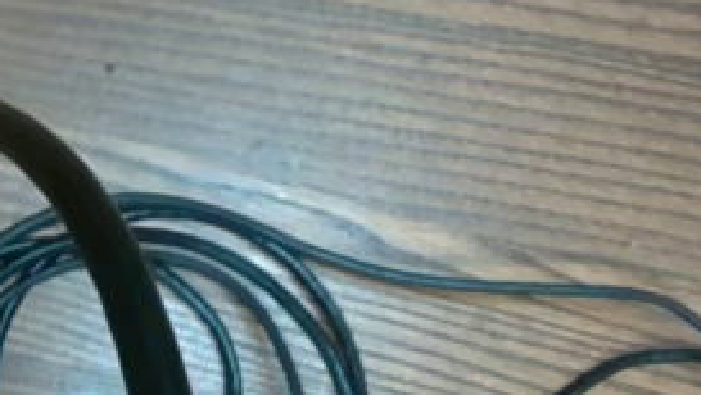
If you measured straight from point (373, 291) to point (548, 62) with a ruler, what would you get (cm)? 11.1 cm
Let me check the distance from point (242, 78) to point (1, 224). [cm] 9.3 cm
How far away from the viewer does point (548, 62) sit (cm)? 32.6 cm
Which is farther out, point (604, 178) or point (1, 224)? Point (604, 178)
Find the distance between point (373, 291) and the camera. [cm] 28.3 cm
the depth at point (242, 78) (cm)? 28.1 cm
